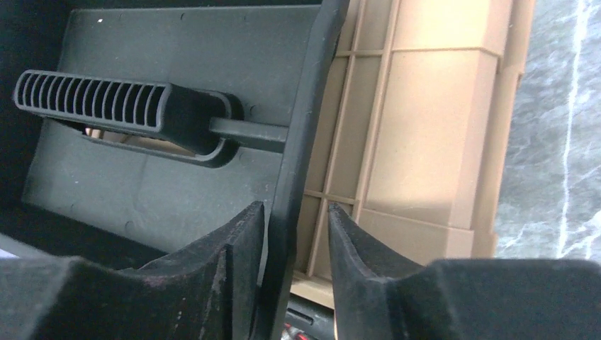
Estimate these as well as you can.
The estimated depth of the surface at <317, 107> from the camera is 12.9 centimeters.
The surface at <289, 76> sits 18.5 centimeters from the camera.
The picture puts the surface at <332, 205> at a depth of 13.5 centimeters.
Between the surface at <195, 202> and the surface at <359, 139>, the one more in the foreground is the surface at <359, 139>.
The surface at <234, 143> lies at roughly 18.5 centimeters from the camera.
Going straight from the surface at <309, 188> to the surface at <317, 107> covers 6.4 centimeters.
From the lens, the surface at <309, 188> is about 18.1 centimeters away.
distance from the surface at <234, 143> to the surface at <195, 202> is roughly 4.8 centimeters
